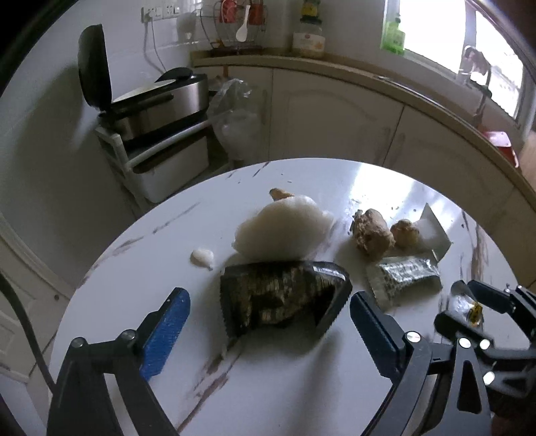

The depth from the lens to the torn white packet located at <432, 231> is 6.1 inches.
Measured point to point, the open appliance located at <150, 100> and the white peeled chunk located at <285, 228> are 24.1 inches apart.
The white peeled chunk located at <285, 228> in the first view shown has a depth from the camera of 4.7 inches.
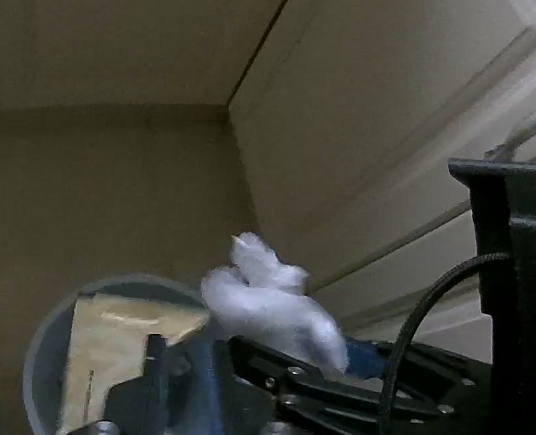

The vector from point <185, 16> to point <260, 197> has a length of 15.6 inches.
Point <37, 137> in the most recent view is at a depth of 28.1 inches.
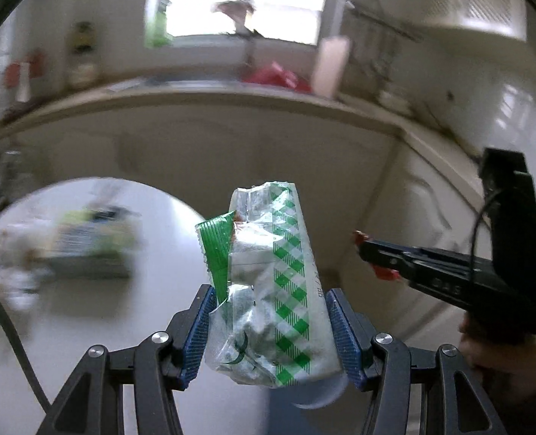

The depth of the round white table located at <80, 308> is 9.0 inches.
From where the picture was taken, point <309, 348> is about 3.6 inches away.
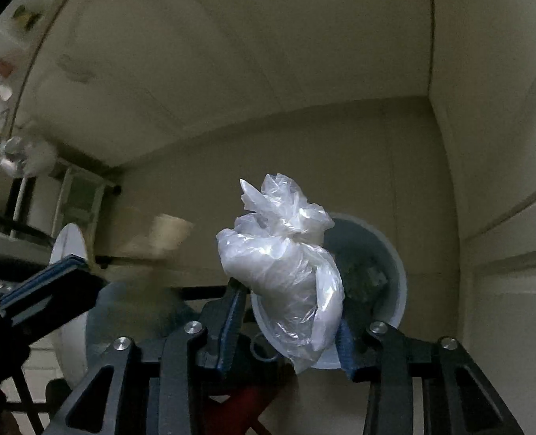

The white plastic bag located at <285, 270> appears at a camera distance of 3.8 inches.
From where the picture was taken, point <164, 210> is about 35.3 inches away.
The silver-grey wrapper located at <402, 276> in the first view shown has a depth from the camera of 5.5 inches.
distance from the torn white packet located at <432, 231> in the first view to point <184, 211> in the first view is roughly 9.3 inches
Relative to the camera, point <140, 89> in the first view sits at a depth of 20.1 inches.
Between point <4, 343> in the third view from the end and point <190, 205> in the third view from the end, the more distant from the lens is point <190, 205> in the third view from the end.
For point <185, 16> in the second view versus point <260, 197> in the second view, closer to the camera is point <185, 16> in the second view.
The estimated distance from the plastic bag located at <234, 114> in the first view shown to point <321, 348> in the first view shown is 25.0 inches.
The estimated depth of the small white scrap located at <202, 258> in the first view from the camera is 6.5 inches.
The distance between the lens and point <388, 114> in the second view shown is 21.4 inches.
